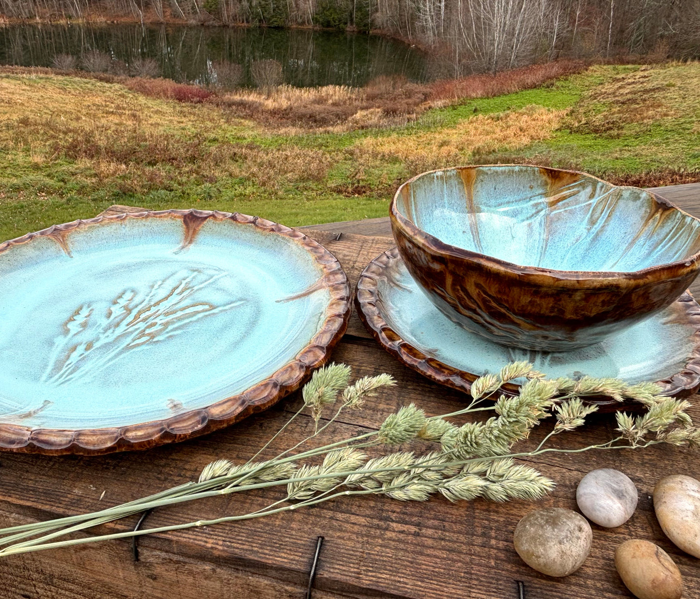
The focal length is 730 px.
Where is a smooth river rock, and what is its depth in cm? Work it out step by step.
Pixel: (553, 540)
Edge pixels: (513, 537), (590, 543)
Apparent size = √((590 - 513)² + (543 - 537)²) = 77 px
Real size ≈ 4.5 cm
Depth = focal length · real size / apparent size = 730 · 4.5 / 77 = 42.7 cm
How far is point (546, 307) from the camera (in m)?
0.470
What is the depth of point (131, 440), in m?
0.450
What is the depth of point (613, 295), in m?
0.460
